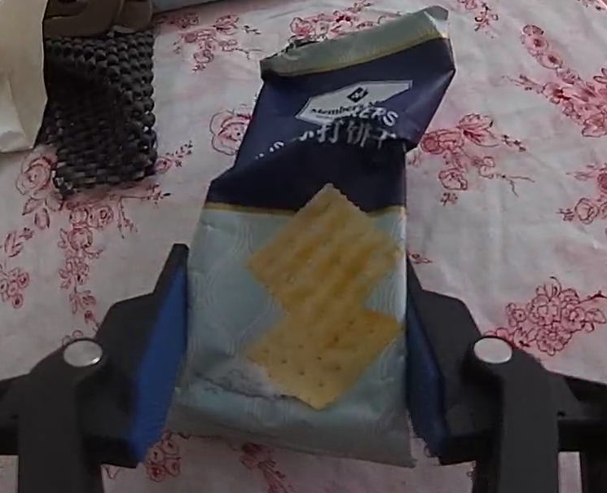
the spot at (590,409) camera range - 73 mm
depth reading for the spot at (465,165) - 141 mm
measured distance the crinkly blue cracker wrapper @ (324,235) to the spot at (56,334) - 90 mm
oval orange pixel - not visible
